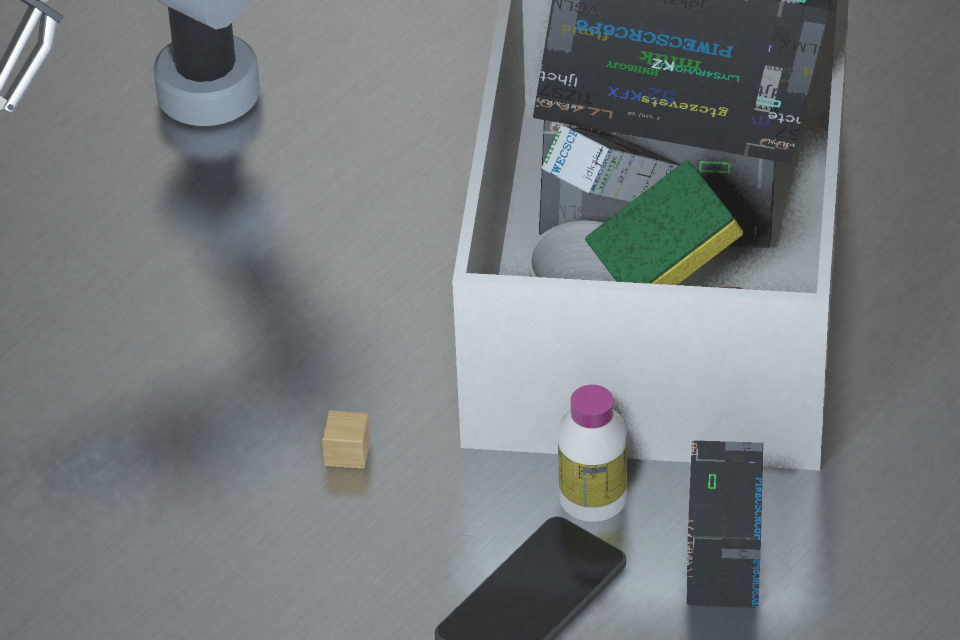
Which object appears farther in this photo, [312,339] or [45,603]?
[312,339]

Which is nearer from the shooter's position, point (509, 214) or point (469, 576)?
point (469, 576)

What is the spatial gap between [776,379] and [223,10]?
0.564 meters

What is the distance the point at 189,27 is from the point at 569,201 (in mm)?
337

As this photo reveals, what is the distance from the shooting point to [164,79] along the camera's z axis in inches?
115.13

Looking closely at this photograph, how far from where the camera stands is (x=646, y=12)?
2616 mm

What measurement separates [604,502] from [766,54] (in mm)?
339

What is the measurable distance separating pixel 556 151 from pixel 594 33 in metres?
0.096

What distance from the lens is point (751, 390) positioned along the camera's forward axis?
2605mm

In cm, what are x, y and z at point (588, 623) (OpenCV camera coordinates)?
(7.5, 21.0, 256.1)

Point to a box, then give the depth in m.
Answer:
(605, 164), 2.669 m

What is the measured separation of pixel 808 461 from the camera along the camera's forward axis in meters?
2.650

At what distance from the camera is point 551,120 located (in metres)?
2.723

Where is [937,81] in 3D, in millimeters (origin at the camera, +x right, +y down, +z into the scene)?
(365, -190, 2948)

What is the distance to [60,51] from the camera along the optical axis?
9.861 ft

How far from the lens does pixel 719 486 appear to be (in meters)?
2.550

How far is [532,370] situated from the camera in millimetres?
2616

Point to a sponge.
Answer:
(665, 231)
